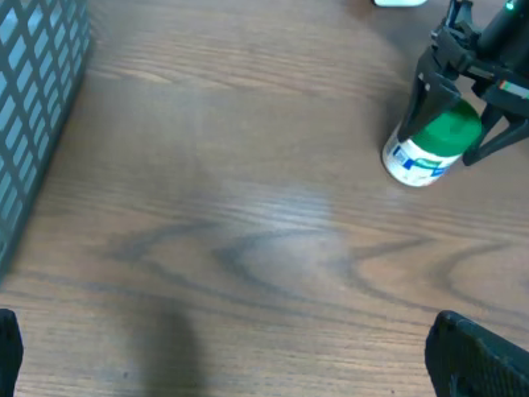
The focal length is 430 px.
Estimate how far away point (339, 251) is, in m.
0.421
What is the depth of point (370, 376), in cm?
36.5
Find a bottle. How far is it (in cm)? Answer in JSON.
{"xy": [418, 157], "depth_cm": 42.0}
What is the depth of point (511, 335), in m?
0.394
